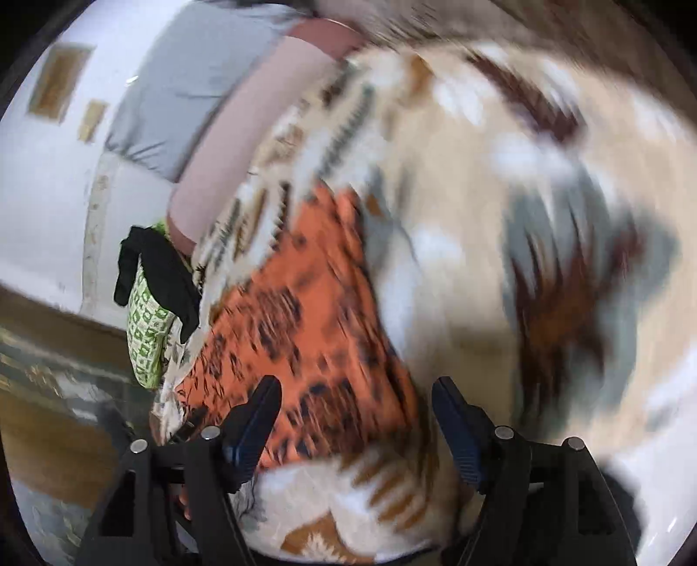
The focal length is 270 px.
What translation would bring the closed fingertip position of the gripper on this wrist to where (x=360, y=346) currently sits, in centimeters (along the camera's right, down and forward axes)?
(0.4, -1.1, 3.9)

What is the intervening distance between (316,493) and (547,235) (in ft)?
0.808

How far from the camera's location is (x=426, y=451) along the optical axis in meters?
0.138

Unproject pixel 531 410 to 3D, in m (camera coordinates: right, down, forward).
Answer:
(0.088, 0.052, 0.104)

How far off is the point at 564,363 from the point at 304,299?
0.197 m

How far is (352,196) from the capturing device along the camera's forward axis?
0.248 meters

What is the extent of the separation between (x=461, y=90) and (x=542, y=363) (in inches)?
9.55

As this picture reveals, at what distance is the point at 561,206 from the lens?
109 millimetres

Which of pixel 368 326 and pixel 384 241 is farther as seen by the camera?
pixel 384 241

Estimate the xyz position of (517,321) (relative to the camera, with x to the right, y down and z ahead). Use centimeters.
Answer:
(8.4, 0.8, 12.0)

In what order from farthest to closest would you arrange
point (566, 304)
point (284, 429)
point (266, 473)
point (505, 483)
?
point (266, 473) > point (284, 429) > point (566, 304) > point (505, 483)

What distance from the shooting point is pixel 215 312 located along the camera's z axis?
402mm

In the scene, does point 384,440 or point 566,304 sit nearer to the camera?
point 566,304

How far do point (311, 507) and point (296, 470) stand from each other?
3.8 centimetres

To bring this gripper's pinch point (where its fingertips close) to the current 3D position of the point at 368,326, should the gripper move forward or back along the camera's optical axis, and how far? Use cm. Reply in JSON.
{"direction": "forward", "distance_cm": 4.5}

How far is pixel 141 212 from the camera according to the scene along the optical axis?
2.590 ft

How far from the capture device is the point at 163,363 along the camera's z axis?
0.772m

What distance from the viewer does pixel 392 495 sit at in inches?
5.56

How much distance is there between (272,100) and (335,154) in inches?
13.40

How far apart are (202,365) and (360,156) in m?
0.406

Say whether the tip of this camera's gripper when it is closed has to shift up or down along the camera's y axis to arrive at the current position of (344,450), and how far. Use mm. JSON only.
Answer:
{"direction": "down", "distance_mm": 60}

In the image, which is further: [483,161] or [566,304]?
[483,161]

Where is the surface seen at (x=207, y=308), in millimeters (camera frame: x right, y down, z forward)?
(-340, 7, 559)

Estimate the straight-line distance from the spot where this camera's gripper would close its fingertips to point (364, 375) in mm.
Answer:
33

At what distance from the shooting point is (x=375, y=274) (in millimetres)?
209

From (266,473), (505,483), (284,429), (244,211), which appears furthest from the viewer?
(244,211)

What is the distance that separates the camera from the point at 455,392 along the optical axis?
0.309 ft
